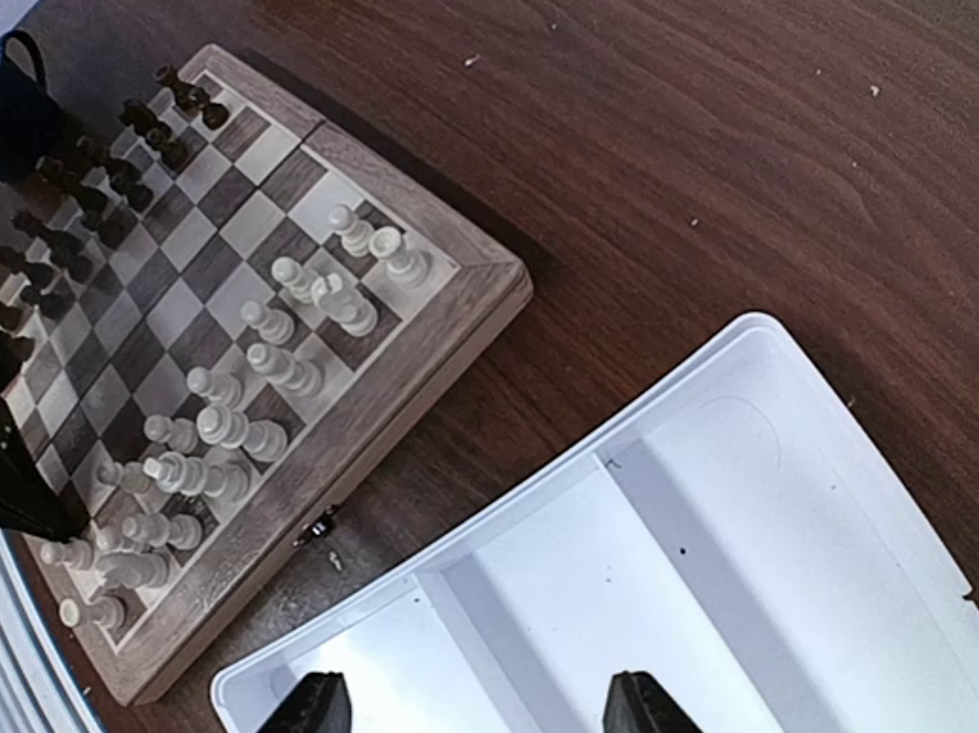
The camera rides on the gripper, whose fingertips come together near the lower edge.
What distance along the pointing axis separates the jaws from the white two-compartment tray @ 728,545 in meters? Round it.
0.12 m

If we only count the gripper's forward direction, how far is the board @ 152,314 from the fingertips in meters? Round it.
0.23 m

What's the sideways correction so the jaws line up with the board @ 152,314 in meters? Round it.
Left: 0.17 m

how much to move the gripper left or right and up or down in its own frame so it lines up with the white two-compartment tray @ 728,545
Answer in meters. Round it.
Right: 0.10 m and down: 0.07 m

